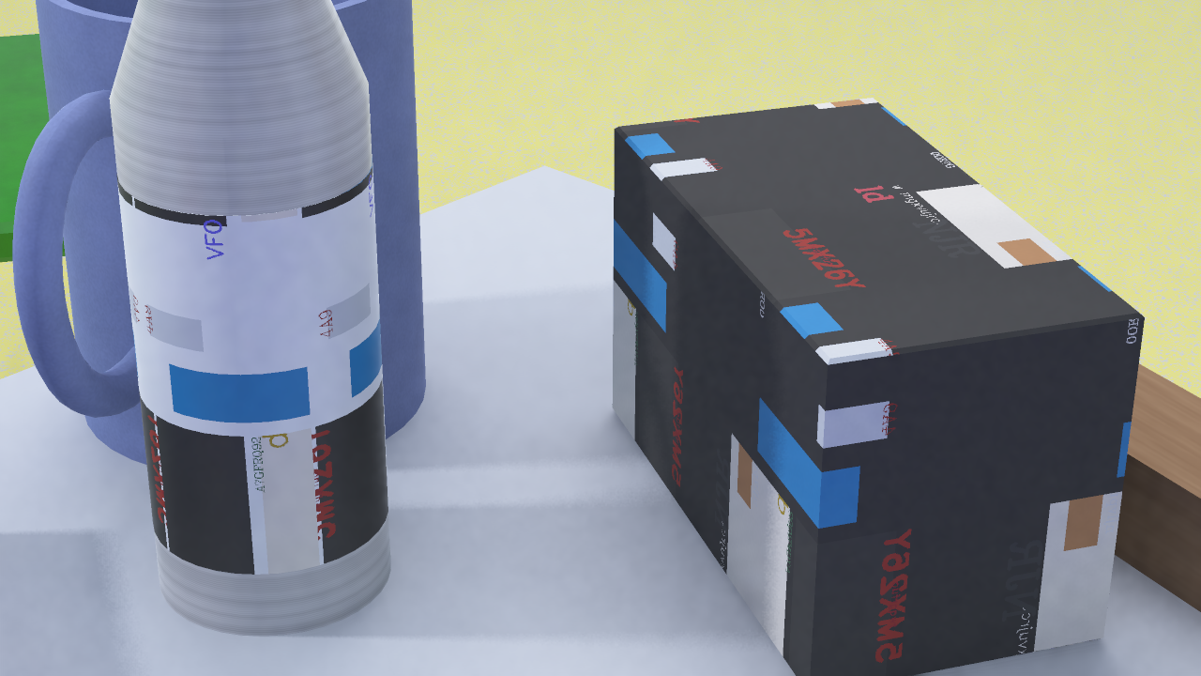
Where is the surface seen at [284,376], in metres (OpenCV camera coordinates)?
(-0.061, 0.007, 0.419)

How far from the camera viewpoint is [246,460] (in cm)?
42.6

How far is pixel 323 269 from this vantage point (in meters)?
0.414

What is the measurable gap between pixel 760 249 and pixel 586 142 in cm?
246.9

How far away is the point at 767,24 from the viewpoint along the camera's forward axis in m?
3.335

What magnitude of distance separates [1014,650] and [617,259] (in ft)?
0.442

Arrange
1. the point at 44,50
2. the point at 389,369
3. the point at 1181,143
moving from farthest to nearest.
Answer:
the point at 1181,143 → the point at 389,369 → the point at 44,50

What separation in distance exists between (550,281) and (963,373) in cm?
21.2

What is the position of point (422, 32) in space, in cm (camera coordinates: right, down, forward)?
(-27.0, -46.4, 329.7)

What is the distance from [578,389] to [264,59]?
169 millimetres

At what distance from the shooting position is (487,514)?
487mm

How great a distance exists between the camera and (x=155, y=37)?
15.67 inches

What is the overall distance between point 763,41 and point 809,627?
9.497 feet

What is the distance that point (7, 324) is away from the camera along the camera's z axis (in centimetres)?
239.6

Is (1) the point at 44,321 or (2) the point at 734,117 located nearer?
(1) the point at 44,321

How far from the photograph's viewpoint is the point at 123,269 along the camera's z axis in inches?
19.10

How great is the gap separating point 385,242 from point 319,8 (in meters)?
0.102

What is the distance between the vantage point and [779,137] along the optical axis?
49.2cm

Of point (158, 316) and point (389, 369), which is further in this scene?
point (389, 369)

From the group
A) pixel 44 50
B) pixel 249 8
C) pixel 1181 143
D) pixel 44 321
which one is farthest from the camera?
pixel 1181 143

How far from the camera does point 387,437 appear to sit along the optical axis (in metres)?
0.518

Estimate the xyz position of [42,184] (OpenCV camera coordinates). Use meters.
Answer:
(-0.114, -0.031, 0.444)
